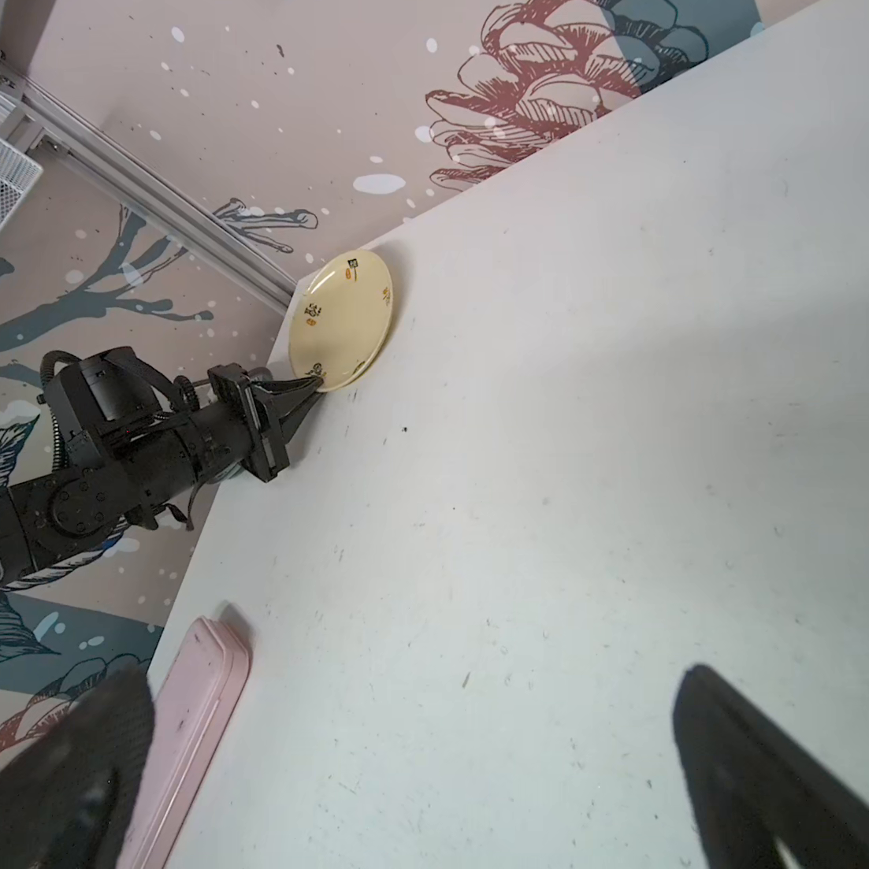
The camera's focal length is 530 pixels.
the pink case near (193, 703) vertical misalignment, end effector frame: down: 32.2 cm
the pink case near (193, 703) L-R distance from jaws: left: 17.8 cm
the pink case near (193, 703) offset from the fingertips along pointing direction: 21.9 cm
